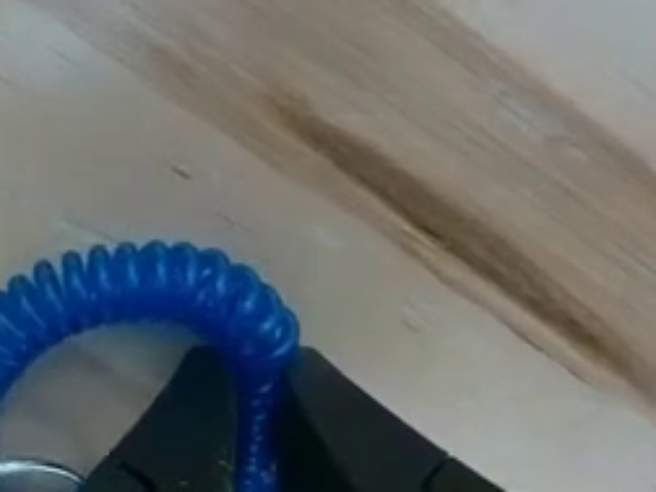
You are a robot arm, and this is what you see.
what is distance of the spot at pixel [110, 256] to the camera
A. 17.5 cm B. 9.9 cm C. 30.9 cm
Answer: B.
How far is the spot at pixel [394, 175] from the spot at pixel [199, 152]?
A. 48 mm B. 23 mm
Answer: B.
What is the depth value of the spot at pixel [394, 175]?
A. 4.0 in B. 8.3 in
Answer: A.
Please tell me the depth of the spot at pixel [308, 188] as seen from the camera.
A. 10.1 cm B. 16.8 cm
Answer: A.
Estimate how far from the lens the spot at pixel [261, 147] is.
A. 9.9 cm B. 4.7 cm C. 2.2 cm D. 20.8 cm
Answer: A.
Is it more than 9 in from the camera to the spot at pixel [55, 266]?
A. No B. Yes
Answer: A.
